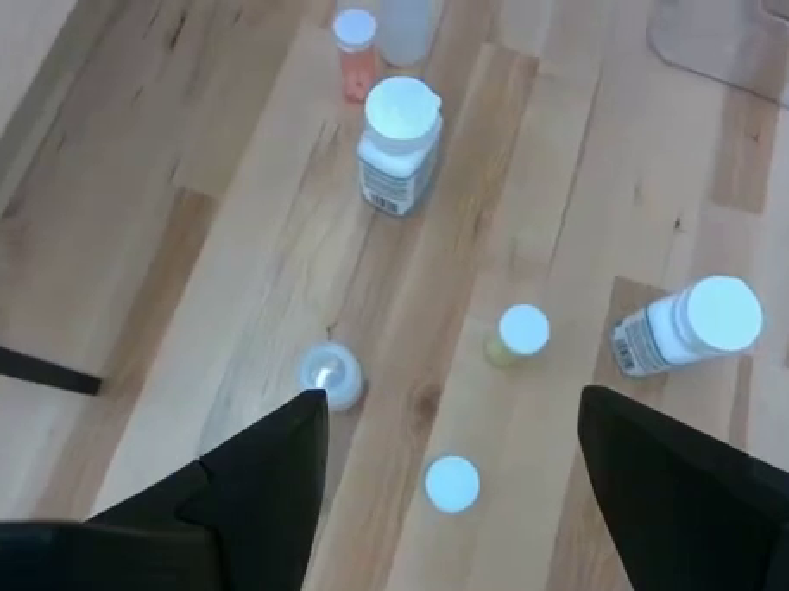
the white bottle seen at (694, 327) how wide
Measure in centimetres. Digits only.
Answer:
4
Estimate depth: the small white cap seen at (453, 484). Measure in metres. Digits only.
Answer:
0.27
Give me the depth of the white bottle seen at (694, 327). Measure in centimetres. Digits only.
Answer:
28
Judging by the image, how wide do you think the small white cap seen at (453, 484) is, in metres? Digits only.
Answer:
0.03
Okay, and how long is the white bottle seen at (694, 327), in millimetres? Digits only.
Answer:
86
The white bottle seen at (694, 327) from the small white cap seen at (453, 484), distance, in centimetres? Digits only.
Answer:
14
